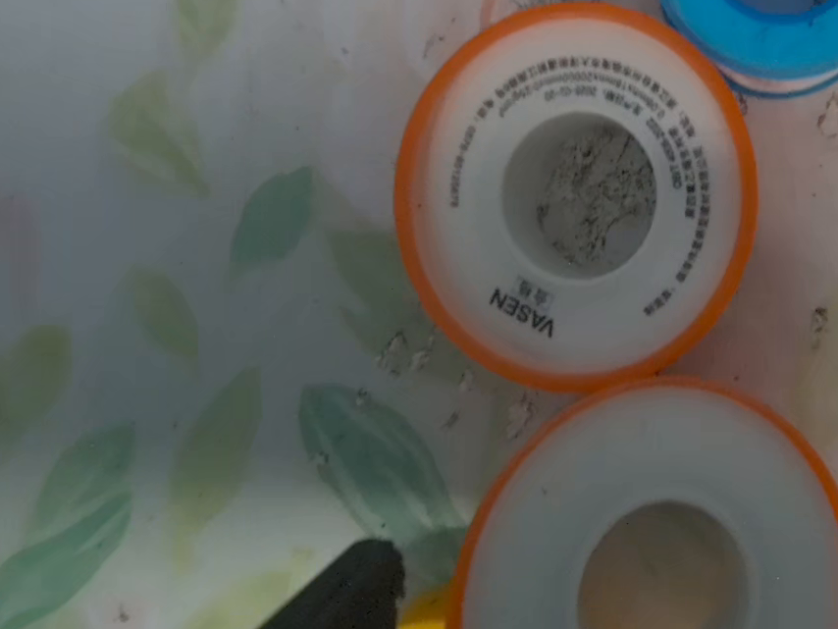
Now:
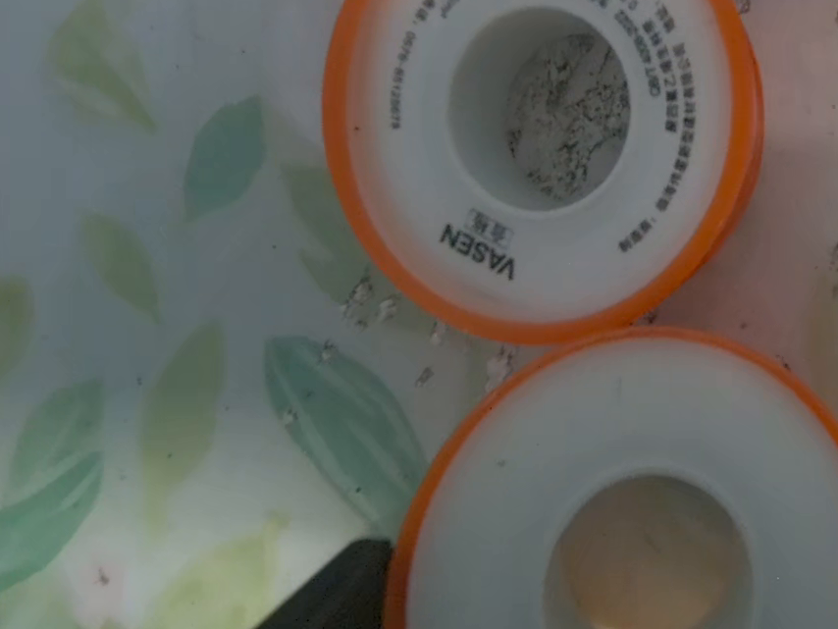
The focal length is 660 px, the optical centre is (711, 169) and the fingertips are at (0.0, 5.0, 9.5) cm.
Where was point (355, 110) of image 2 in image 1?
[419, 190]
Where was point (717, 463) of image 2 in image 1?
[723, 493]
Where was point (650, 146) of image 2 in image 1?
[672, 229]
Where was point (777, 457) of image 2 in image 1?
[775, 485]
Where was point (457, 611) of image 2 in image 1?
[503, 621]
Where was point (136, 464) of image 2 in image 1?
[166, 505]
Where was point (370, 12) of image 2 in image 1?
[438, 109]
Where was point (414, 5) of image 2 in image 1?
[476, 105]
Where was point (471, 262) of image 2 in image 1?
[516, 321]
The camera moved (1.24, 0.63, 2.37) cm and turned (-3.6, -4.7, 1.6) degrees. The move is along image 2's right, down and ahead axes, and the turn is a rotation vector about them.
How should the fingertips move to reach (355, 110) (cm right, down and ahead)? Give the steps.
In image 1: (419, 190)
Lens distortion: small
Corrected for the turn = (419, 190) rotated by (3.6, 4.7, -1.6) degrees = (482, 156)
Parallax in x = 482 − 355 = 127 px
Pixels from centre = 482 − 711 = -229 px
Depth = (focal length × move right − pixels from centre × move ahead) / parallax = (660 × 1.24 − (-229) × 2.37) / 127 = (818.4 − (-542.73)) / 127 = 1361.13 / 127 = 10.7 cm
Right of the camera = (x − centre x) × depth / focal length = (355 − 711) × 10.7 / 660 = -5.8 cm
Down from the camera = (y − centre y) × depth / focal length = (110 − 169) × 10.7 / 660 = -1.0 cm
From the fingertips = (right, down, depth) − fingertips = (-5.8, -1.0, 10.7) − (0.0, 5.0, 9.5) = (-5.8, -6.0, 1.2) cm
Between the fingers? no
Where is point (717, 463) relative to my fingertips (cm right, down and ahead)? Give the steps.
In image 1: (723, 493)
Lens distortion: small
Corrected for the turn = (723, 493) rotated by (3.6, 4.7, -1.6) degrees = (785, 443)
Parallax in x = 785 − 717 = 68 px
Pixels from centre = 785 − 711 = 74 px
Depth = (focal length × move right − pixels from centre × move ahead) / parallax = (660 × 1.24 − 74 × 2.37) / 68 = (818.4 − 175.38) / 68 = 643.02 / 68 = 9.5 cm
Right of the camera ≈ 0.1 cm
Down from the camera ≈ 3.9 cm
From the fingertips = (right, down, depth) − fingertips = (0.1, 3.9, 9.5) − (0.0, 5.0, 9.5) = (0.1, -1.1, 0.0) cm
Between the fingers? maybe
